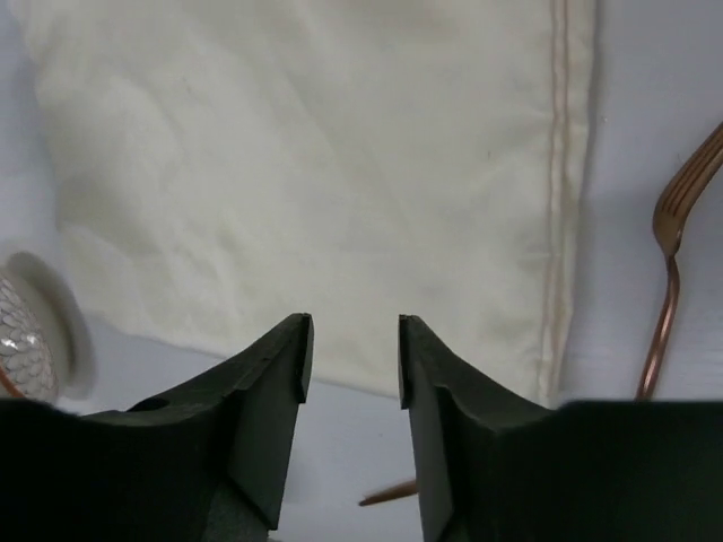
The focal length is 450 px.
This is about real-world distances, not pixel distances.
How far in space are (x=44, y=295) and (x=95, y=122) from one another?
0.891ft

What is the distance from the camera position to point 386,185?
10.57 inches

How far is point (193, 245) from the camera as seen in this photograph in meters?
0.367

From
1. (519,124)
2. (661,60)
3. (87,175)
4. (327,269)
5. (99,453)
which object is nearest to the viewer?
(99,453)

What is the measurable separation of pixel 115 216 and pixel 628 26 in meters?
0.426

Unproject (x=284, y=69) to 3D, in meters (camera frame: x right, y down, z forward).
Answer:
(-0.056, -0.126, 0.281)

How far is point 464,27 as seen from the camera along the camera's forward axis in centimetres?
22.4

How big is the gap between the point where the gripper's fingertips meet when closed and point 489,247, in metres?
0.128

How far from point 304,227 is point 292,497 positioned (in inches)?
10.34

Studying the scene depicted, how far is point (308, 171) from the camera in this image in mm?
293

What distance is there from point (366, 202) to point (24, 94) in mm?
392

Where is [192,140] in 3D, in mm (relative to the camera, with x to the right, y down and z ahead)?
(-135, -96, 333)

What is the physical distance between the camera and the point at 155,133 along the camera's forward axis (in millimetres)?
352

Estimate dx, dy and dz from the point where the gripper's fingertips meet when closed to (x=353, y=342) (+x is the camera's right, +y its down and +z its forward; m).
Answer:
(-0.007, 0.034, 0.167)

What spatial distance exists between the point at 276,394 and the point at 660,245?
0.642 ft

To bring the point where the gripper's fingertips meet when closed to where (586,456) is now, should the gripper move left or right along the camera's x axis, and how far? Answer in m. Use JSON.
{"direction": "right", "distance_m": 0.021}

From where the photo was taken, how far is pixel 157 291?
419 mm

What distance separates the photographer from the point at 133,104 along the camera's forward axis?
0.357 metres

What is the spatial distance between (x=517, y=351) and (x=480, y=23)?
0.586ft

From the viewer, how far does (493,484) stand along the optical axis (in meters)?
0.050

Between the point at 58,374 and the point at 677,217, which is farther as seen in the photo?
the point at 58,374

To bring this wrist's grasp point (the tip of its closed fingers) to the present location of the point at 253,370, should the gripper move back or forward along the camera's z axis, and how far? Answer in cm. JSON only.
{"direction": "back", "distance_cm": 5.5}

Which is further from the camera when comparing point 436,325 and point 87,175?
point 87,175

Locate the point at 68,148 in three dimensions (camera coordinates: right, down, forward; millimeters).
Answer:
(-293, -115, 424)

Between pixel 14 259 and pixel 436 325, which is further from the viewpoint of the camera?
pixel 14 259

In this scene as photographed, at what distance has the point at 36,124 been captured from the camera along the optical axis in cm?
43.9

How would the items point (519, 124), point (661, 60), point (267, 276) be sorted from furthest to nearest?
point (267, 276), point (519, 124), point (661, 60)
